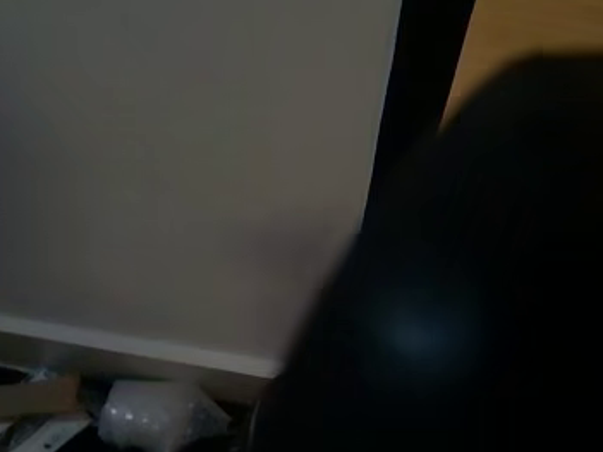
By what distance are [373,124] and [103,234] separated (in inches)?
9.20

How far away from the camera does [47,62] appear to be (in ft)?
1.272

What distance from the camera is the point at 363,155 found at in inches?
15.73

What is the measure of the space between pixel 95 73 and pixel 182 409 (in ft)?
1.159

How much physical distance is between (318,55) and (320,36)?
0.038 ft

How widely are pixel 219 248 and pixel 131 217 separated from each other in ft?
0.211

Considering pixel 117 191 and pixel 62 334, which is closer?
pixel 117 191

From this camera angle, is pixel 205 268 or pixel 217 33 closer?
pixel 217 33

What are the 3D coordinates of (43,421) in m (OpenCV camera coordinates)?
(-0.244, 0.185, 0.655)

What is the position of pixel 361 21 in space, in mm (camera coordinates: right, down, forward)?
(28, -96, 332)

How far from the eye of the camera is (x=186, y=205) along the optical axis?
1.533ft

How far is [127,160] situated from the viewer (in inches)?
17.38

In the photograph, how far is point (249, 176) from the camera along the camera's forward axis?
43.4 cm

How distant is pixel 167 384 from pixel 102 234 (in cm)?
20.3

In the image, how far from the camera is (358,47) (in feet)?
1.131

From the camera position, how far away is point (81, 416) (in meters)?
0.653

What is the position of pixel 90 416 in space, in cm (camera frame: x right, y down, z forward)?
(-20.0, 18.1, 65.5)

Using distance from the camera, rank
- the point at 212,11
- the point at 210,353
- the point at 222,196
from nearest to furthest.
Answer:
the point at 212,11
the point at 222,196
the point at 210,353

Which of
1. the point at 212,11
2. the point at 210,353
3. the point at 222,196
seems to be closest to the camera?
the point at 212,11

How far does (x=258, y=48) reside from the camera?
35.8cm

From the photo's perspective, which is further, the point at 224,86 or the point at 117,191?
the point at 117,191

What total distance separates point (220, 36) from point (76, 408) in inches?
16.97

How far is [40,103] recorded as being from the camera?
414mm
